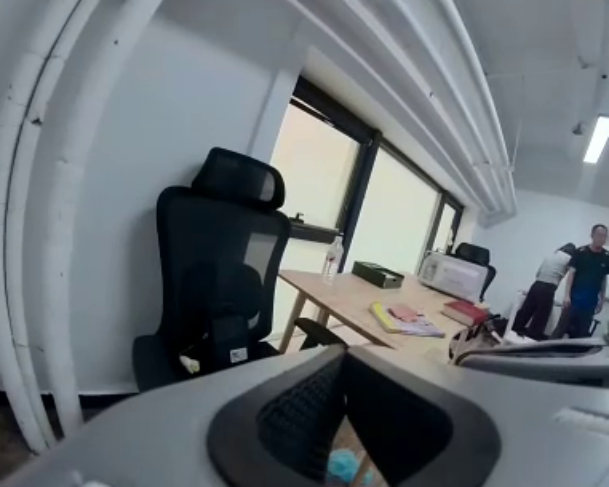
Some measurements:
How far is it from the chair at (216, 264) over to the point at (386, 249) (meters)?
1.90 metres

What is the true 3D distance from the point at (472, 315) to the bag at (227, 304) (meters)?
1.11 metres

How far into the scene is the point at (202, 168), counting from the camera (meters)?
0.76 metres

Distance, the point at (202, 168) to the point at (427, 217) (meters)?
2.82 metres

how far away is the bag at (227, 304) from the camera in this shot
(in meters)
0.89 metres

